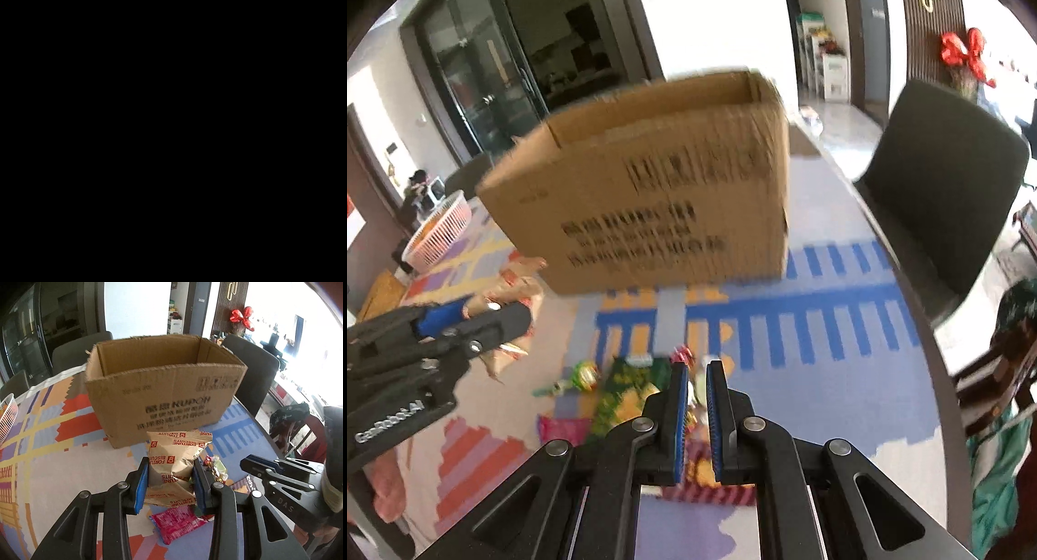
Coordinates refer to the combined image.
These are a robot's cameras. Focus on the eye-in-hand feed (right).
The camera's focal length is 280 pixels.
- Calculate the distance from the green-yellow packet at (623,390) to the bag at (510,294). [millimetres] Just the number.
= 101
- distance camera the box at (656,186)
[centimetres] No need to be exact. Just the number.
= 16
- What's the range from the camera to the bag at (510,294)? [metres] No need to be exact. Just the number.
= 0.12
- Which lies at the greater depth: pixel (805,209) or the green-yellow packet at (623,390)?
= pixel (805,209)
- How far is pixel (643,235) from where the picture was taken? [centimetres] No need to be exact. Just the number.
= 20
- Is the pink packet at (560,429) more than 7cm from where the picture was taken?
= yes
